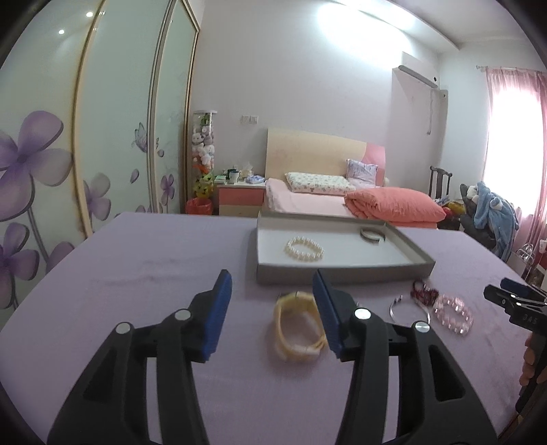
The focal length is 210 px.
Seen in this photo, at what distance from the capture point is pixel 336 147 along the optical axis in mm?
2181

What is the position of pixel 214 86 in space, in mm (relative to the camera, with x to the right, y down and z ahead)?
(-632, -1465, 1837)

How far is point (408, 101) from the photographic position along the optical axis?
2047 mm

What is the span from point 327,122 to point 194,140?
4.736 feet

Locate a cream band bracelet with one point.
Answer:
(283, 321)

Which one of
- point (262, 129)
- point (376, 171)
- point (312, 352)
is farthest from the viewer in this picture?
point (376, 171)

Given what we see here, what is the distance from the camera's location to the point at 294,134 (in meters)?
2.094

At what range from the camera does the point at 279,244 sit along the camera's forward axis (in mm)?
397

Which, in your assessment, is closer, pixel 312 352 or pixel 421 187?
pixel 312 352

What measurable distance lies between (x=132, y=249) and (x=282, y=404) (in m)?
0.346

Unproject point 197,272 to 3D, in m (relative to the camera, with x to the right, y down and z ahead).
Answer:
(-0.113, 0.074, 0.292)

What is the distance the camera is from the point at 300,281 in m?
0.284

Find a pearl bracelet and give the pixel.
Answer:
[288,248]

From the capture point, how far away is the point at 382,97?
2024 mm

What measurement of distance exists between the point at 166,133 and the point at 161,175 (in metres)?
0.362

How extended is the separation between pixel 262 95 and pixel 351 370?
7.687 feet

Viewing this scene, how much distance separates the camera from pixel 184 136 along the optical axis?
1928 millimetres

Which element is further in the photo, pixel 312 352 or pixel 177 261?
pixel 177 261

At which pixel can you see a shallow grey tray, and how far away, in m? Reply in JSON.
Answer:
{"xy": [341, 274], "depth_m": 0.282}

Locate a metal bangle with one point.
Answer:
(372, 236)

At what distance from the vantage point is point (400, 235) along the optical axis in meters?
0.421
